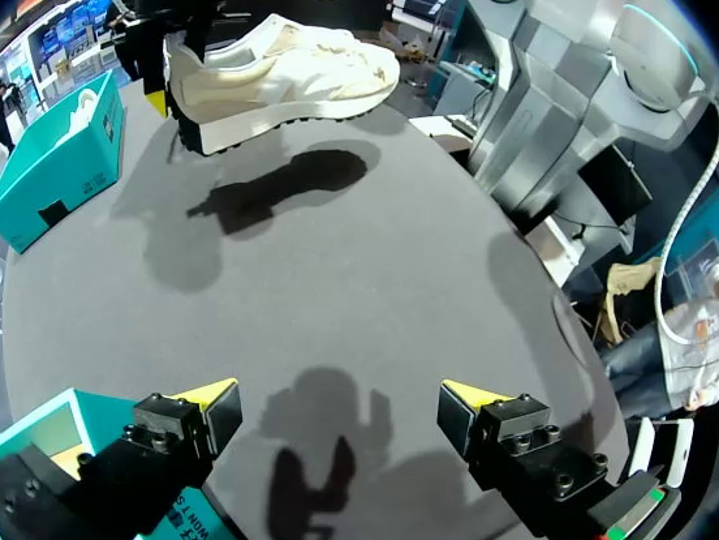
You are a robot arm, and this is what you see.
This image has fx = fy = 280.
Q1. Give me the range from the camera to the spot at (522, 268). Tell me briefly.
A1. The estimated depth of the spot at (522, 268) from the camera is 41.2 centimetres.

Q2. Give me the range from the camera to the spot at (477, 343). Tell me briefly.
A2. The estimated depth of the spot at (477, 343) from the camera is 33.0 centimetres.

Q3. Give me the range from the camera to the spot at (205, 458). Tell me briefly.
A3. The estimated depth of the spot at (205, 458) from the camera is 6.0 centimetres.

Q4. Give me the range from the camera to the spot at (465, 316). Tell me briefly.
A4. The estimated depth of the spot at (465, 316) from the camera is 34.6 centimetres.

Q5. Give me the range from the camera to the spot at (399, 135). Tell me briefly.
A5. The estimated depth of the spot at (399, 135) from the camera is 51.6 centimetres.

